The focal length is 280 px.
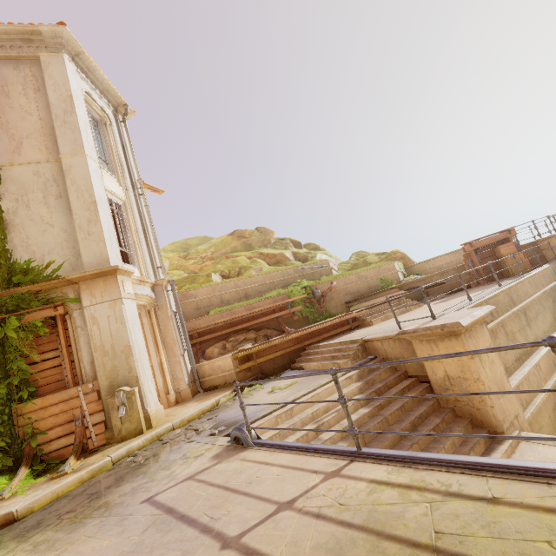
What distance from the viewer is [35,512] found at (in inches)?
184

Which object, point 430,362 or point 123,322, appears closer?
point 430,362

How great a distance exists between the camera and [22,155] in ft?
27.6

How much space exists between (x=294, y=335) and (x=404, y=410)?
4.69 m

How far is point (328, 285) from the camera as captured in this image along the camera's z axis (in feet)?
49.4

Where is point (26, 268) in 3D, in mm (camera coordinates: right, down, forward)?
(-6951, -252, 7684)

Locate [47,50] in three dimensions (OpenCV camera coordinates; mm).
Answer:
(-7642, -7527, 9211)

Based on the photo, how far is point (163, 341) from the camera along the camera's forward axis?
1023 cm

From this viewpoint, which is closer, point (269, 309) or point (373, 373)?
point (373, 373)

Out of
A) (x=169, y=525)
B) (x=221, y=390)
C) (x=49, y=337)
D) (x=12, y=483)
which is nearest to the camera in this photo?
(x=169, y=525)

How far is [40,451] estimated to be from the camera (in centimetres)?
662

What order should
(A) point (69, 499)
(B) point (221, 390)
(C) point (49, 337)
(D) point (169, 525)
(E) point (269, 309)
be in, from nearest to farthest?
(D) point (169, 525), (A) point (69, 499), (C) point (49, 337), (B) point (221, 390), (E) point (269, 309)

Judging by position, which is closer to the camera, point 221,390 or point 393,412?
point 393,412

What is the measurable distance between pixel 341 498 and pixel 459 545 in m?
1.05

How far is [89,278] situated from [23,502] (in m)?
4.95

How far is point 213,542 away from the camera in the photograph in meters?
2.60

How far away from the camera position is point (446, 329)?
5707 mm

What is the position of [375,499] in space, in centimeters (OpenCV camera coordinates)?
(87, 198, 249)

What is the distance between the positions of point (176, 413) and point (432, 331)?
7207 mm

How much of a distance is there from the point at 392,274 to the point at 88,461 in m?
15.5

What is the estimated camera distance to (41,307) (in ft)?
23.9

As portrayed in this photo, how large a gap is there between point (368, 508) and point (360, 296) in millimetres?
13587

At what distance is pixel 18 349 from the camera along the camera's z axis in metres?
7.06
